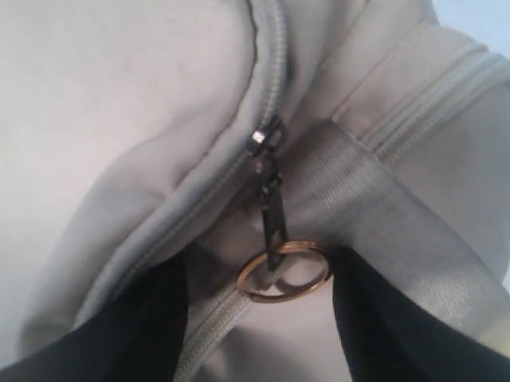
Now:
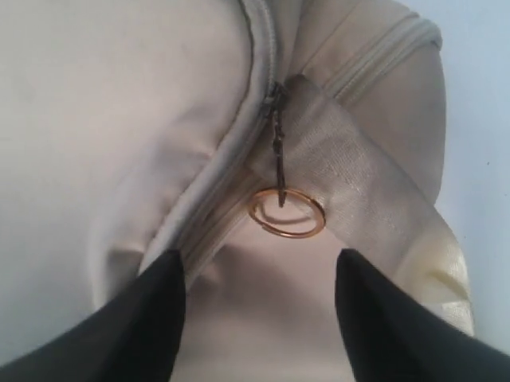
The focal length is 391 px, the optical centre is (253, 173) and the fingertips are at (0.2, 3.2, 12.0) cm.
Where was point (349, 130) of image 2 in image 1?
[393, 195]
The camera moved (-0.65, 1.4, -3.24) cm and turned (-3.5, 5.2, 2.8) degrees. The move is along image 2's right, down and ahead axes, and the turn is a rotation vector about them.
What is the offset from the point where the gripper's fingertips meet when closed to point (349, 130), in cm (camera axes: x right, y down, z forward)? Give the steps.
Match in image 1: (393, 195)
Lens distortion: small
Without the rotation = (393, 195) rotated by (3.5, -5.2, -2.8) degrees = (354, 165)
Shift in y = 165 − 130 = 35 px
Pixels from centre = 165 − 173 = -8 px
Depth = (focal length × move down − pixels from centre × move ahead) ÷ shift = (391 × 1.4 − (-8) × (-3.24)) ÷ 35 = (547.4 − 25.92) ÷ 35 = 521.48 ÷ 35 = 14.9 cm
Right of the camera = (x − centre x) × depth ÷ focal length = (349 − 253) × 14.9 ÷ 391 = 3.7 cm
Down from the camera = (y − centre y) × depth ÷ focal length = (130 − 173) × 14.9 ÷ 391 = -1.6 cm
Offset = (right, down, depth) − fingertips = (3.7, -1.6, 14.9) − (0.2, 3.2, 12.0) = (3.5, -4.8, 2.9) cm
Between the fingers? no
